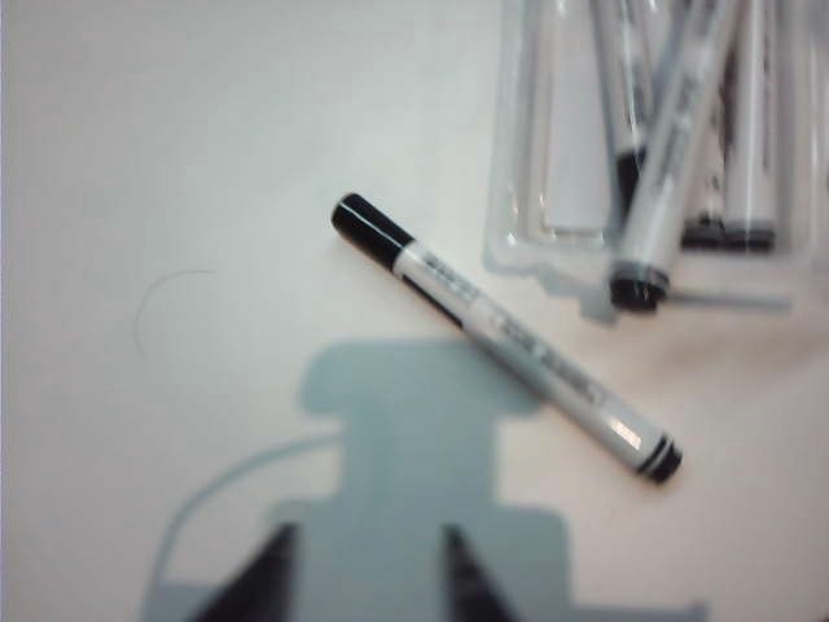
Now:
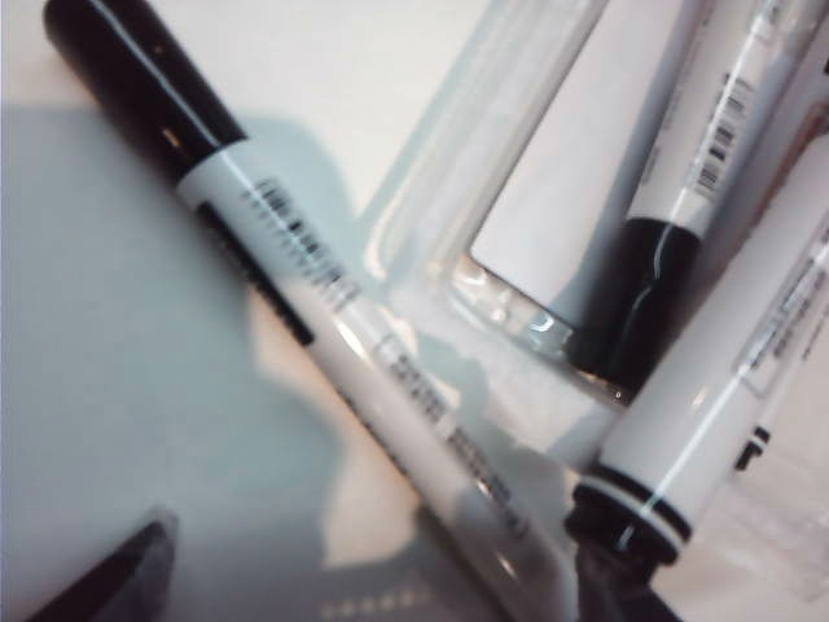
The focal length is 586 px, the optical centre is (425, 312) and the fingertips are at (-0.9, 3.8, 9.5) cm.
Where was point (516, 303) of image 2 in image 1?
[580, 241]
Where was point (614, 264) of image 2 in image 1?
[618, 187]
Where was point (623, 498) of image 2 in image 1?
[631, 275]
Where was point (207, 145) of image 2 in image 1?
[397, 248]
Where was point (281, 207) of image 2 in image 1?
[433, 264]
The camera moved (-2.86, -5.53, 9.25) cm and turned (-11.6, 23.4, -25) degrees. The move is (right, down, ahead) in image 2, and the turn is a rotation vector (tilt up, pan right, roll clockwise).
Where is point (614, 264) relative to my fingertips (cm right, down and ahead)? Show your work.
In image 1: (618, 187)
Lens distortion: small
Corrected for the turn = (618, 187) rotated by (11.6, -23.4, 25) degrees = (442, 114)
Disparity in x = 442 - 614 = -172 px
Pixels from centre = 442 - 425 = 17 px
Depth = (focal length * move right - pixels from centre * move ahead) / disparity = (586 * (-2.86) - 17 * 9.25) / (-172) = (-1675.96 - 157.25) / (-172) = -1833.21 / (-172) = 10.7 cm
Right of the camera = (x - centre x) * depth / focal length = (614 - 425) * 10.7 / 586 = 3.5 cm
Down from the camera = (y - centre y) * depth / focal length = (264 - 312) * 10.7 / 586 = -0.9 cm
From the fingertips = (right, down, depth) - fingertips = (3.5, -0.9, 10.7) - (-0.9, 3.8, 9.5) = (4.4, -4.7, 1.2) cm
Is that point where the fingertips would close? no
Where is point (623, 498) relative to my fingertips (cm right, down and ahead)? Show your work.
In image 1: (631, 275)
Lens distortion: small
Corrected for the turn = (631, 275) rotated by (11.6, -23.4, 25) degrees = (414, 198)
Disparity in y = 198 - 498 = -300 px
Pixels from centre = 198 - 312 = -114 px
Depth = (focal length * move down - pixels from centre * move ahead) / disparity = (586 * (-5.53) - (-114) * 9.25) / (-300) = (-3240.58 - (-1054.5)) / (-300) = -2186.08 / (-300) = 7.3 cm
Right of the camera = (x - centre x) * depth / focal length = (623 - 425) * 7.3 / 586 = 2.5 cm
Down from the camera = (y - centre y) * depth / focal length = (498 - 312) * 7.3 / 586 = 2.3 cm
From the fingertips = (right, down, depth) - fingertips = (2.5, 2.3, 7.3) - (-0.9, 3.8, 9.5) = (3.4, -1.5, -2.2) cm
Is that point where the fingertips would close? no
